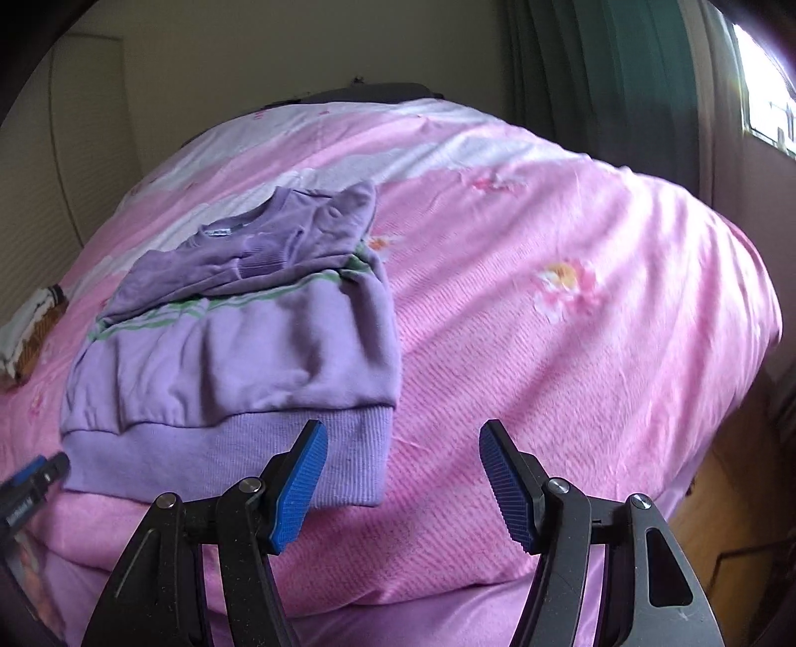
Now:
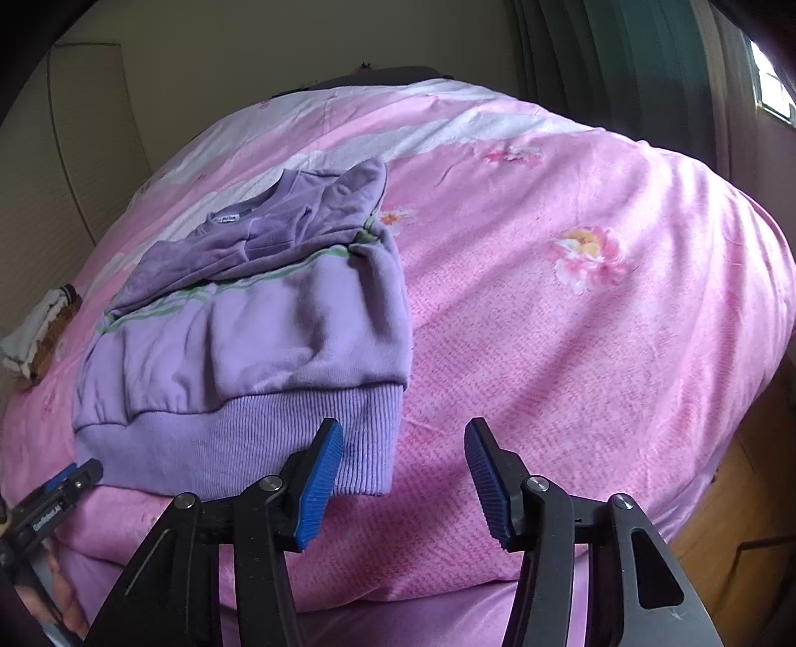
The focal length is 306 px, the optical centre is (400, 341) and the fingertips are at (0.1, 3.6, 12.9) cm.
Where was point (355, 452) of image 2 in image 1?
[351, 466]
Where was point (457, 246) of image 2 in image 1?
[443, 275]
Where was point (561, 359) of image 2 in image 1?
[537, 385]
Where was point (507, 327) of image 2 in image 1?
[487, 355]
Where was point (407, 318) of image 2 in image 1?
[396, 345]
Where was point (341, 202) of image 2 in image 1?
[332, 225]
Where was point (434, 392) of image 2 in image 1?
[420, 413]
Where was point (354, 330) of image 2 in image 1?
[349, 355]
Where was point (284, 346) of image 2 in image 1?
[282, 367]
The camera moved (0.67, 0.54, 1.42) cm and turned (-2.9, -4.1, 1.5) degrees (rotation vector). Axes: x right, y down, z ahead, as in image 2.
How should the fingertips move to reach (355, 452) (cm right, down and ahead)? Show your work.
In image 1: (351, 466)
Lens distortion: small
Corrected for the turn = (351, 466) rotated by (2.9, 4.1, -1.5) degrees = (377, 448)
Parallax in x = 377 - 355 = 22 px
Pixels from centre = 377 - 400 = -23 px
Depth = (focal length × move right - pixels from centre × move ahead) / parallax = (306 × 0.67 - (-23) × 1.42) / 22 = (205.02 - (-32.66)) / 22 = 237.68 / 22 = 10.8 cm
Right of the camera ≈ -1.7 cm
Down from the camera ≈ 4.1 cm
Offset = (right, down, depth) - fingertips = (-1.7, 4.1, 10.8) - (0.1, 3.6, 12.9) = (-1.8, 0.5, -2.1) cm
Would closing now pinch that exact spot? yes
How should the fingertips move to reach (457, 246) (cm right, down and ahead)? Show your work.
In image 1: (443, 275)
Lens distortion: too large to triangulate
Depth ≈ 21.1 cm
Right of the camera ≈ 4.1 cm
Down from the camera ≈ -6.9 cm
Offset = (right, down, depth) - fingertips = (4.1, -6.9, 21.1) - (0.1, 3.6, 12.9) = (4.0, -10.5, 8.2) cm
Would closing now pinch that exact spot? no
